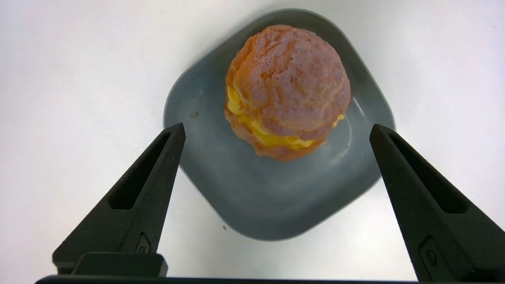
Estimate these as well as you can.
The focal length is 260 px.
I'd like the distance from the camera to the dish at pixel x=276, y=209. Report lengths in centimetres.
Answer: 20.2 cm
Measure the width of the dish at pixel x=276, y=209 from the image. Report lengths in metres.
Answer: 0.153 m
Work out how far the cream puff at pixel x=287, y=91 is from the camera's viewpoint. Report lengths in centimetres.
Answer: 13.4 cm
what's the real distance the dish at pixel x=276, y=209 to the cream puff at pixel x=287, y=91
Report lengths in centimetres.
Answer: 10.5 cm
